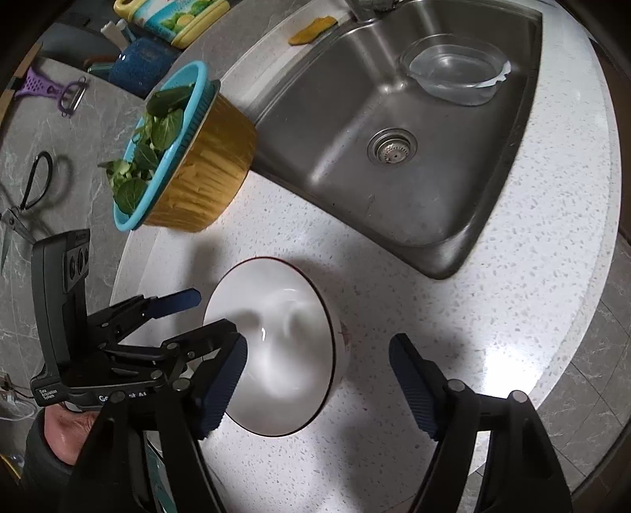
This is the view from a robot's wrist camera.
> How far away does the surface at (365, 368) sit from the point where this was shot? (Unit: meters) Roughly is fine.
0.17 m
> How far away does the surface at (363, 291) sit from the point where this was shot? (Unit: meters) Roughly is fine.
0.19 m
> How far away does the surface at (360, 354) sit from the point where this was shot? (Unit: meters) Roughly is fine.
0.18 m
> How far away does the surface at (398, 97) sit from the point where this was shot? (Unit: meters) Roughly is fine.
0.46 m
